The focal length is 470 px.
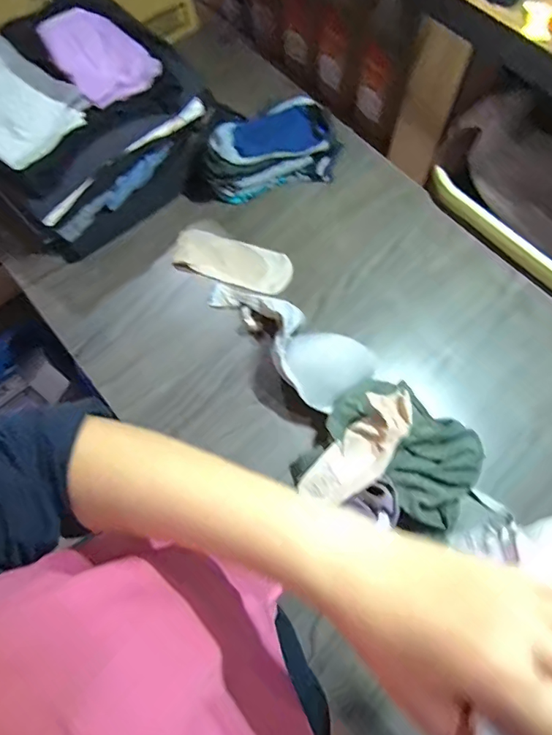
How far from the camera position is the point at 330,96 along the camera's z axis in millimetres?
1103

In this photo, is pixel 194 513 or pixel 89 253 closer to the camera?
pixel 194 513

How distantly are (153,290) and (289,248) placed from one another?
0.23 m

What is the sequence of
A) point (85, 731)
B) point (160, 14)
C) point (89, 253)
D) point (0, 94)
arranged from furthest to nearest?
point (160, 14) → point (89, 253) → point (0, 94) → point (85, 731)

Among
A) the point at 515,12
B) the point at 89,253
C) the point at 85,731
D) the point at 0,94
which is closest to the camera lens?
the point at 85,731

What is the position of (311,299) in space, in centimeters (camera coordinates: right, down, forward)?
(5.4, -10.6, 71.0)

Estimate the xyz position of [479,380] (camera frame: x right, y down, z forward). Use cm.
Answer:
(28.8, 1.7, 65.2)

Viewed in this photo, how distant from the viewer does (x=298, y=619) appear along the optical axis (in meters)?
0.56

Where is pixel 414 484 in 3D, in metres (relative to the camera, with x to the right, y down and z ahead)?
(0.159, 0.132, 0.535)

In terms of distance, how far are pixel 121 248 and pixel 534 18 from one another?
0.61 metres

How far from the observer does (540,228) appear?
27.41 inches

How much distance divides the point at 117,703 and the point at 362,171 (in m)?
0.77

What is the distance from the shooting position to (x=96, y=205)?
27.19 inches

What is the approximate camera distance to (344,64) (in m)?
1.01

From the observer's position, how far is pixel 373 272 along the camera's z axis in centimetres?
71.9

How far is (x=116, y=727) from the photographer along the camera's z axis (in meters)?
0.20

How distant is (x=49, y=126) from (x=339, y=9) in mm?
682

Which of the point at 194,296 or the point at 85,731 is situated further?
the point at 194,296

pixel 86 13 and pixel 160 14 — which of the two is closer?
pixel 86 13

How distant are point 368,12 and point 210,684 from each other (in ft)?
3.54

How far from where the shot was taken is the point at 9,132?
0.59m

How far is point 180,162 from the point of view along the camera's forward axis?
76.6cm

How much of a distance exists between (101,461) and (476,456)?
1.366ft
